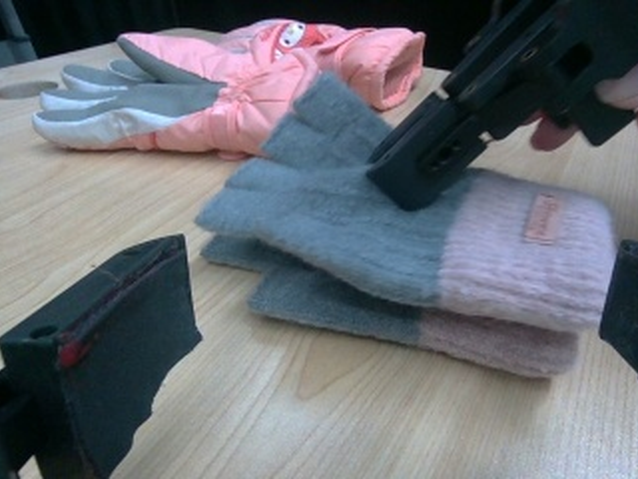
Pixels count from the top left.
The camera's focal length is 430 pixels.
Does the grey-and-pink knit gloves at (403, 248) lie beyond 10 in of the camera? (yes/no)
no
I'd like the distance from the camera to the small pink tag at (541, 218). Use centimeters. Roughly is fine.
14
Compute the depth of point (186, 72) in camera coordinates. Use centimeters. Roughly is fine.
30
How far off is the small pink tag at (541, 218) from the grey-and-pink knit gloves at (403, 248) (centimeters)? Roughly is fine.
5
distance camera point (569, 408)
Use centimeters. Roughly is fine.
13
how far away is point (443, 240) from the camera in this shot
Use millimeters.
143
